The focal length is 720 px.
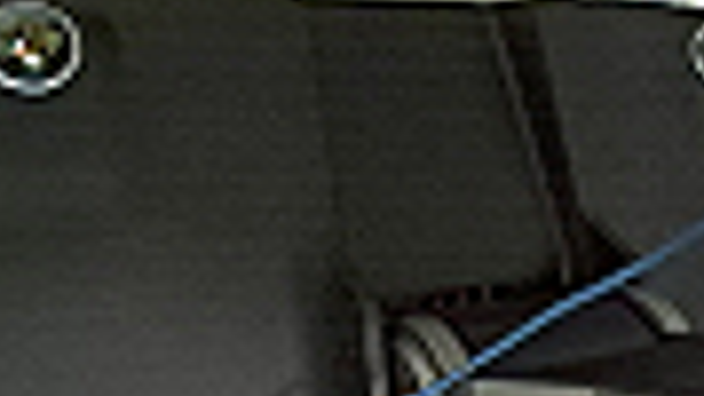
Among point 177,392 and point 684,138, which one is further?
point 684,138

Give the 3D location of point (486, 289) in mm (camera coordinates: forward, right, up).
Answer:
(510, 97, -65)

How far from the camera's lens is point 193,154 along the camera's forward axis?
1.471 feet

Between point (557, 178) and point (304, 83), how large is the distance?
20.8 centimetres

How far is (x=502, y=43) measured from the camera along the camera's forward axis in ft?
1.923

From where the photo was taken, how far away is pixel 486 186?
21.21 inches

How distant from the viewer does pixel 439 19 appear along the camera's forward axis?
0.579 metres

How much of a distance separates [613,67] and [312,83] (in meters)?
0.258

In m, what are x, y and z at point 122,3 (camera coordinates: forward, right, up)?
(0.455, -0.142, 0.121)

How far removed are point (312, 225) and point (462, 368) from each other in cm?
14.0

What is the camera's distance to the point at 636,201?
0.545m

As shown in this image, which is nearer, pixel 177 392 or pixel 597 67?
pixel 177 392

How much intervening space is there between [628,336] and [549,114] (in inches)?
8.03

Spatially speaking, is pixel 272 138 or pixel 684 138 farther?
pixel 684 138

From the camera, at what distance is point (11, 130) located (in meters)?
0.423

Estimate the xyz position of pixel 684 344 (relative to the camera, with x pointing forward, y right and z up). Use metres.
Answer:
(0.366, 0.174, -0.077)

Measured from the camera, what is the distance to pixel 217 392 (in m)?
0.418

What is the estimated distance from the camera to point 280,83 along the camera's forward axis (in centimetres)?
47.1

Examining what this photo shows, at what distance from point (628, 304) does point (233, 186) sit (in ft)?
0.827

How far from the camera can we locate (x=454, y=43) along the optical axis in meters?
0.575

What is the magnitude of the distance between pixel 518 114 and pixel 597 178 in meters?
0.081
